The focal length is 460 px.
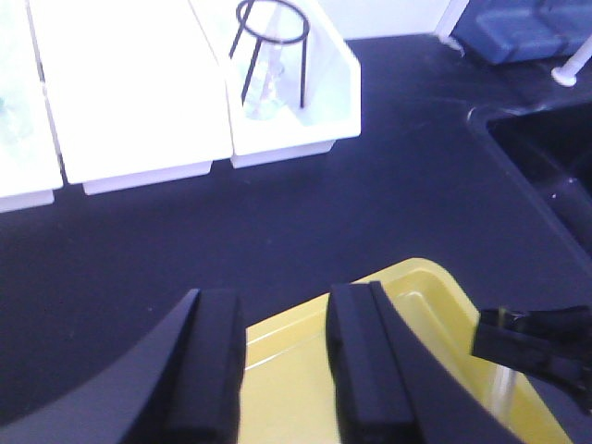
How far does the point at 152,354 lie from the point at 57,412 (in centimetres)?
1.9

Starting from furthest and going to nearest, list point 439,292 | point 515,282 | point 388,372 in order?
point 515,282 > point 439,292 > point 388,372

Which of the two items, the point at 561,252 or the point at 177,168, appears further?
the point at 561,252

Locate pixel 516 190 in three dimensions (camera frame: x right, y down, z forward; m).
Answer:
(0.311, -0.017, 0.624)

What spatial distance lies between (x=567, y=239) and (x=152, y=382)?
2.102ft

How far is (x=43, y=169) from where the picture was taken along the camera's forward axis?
1.312 feet

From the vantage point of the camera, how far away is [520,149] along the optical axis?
68.3 centimetres

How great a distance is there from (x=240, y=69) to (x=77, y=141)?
196 mm

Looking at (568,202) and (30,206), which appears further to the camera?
(568,202)

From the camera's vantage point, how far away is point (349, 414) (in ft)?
0.261

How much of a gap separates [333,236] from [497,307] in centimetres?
19.5

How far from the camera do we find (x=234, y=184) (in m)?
0.521

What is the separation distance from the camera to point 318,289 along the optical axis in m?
0.463

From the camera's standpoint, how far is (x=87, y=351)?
385mm

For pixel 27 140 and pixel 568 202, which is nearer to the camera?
pixel 27 140

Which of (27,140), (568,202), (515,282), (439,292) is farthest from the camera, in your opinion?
(568,202)

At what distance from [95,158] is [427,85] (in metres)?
0.517

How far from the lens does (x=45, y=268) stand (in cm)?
41.7

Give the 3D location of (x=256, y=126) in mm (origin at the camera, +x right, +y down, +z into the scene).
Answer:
(-38, -95, 567)

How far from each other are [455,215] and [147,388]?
54.9cm

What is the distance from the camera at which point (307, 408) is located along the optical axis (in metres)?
0.394

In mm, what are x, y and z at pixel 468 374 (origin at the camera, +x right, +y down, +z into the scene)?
(177, 167, 449)

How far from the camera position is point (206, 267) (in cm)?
45.2
